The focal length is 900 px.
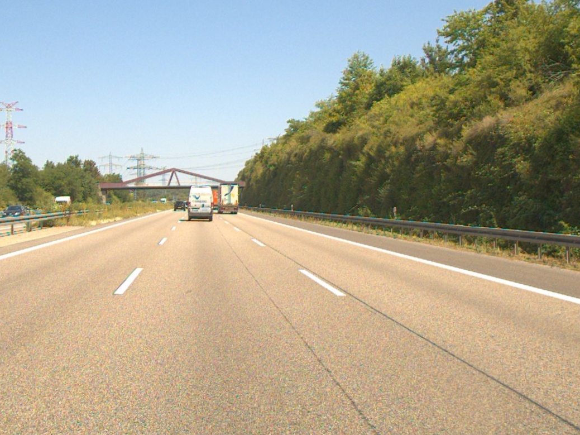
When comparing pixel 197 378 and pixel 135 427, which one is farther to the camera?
pixel 197 378

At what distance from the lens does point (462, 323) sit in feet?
39.6

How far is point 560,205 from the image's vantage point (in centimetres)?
3250

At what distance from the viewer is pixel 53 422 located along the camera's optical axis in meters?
6.20

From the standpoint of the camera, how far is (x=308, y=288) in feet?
54.9

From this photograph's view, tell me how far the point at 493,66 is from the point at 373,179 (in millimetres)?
19057

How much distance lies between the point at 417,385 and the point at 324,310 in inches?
210

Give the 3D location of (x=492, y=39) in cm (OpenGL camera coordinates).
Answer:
(1151, 968, -5229)

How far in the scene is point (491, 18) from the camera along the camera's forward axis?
5275cm

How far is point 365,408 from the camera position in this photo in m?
6.95

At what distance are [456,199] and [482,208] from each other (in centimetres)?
462

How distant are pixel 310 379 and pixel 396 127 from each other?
57.3m

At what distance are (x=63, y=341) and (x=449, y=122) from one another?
42.0 meters

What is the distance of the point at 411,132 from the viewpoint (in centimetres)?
5733

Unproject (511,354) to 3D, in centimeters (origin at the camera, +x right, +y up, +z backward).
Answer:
(228, -135, -961)

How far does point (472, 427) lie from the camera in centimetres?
643

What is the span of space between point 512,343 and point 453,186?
35162mm

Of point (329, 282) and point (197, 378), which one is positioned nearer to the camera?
point (197, 378)

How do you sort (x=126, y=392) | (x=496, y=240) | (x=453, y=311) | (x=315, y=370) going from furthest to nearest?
(x=496, y=240) → (x=453, y=311) → (x=315, y=370) → (x=126, y=392)

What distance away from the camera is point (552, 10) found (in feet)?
158

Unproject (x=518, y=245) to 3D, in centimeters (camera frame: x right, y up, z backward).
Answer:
(723, -86, -2943)

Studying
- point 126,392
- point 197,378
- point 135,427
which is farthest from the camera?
point 197,378

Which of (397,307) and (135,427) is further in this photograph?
(397,307)
